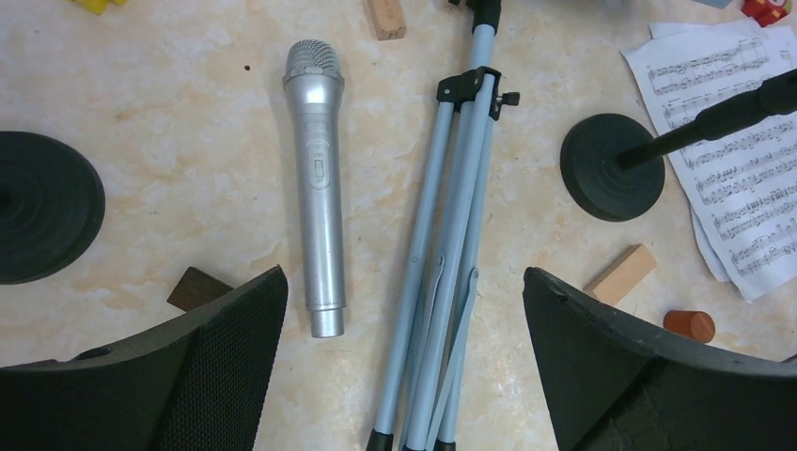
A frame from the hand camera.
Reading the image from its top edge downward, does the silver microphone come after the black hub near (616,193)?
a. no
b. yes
a
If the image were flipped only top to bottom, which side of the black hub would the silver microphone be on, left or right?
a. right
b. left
b
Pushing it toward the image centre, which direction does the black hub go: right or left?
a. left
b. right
a
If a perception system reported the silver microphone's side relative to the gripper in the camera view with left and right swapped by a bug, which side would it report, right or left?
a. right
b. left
a
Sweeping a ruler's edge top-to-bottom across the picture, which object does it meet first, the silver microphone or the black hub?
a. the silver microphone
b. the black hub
a
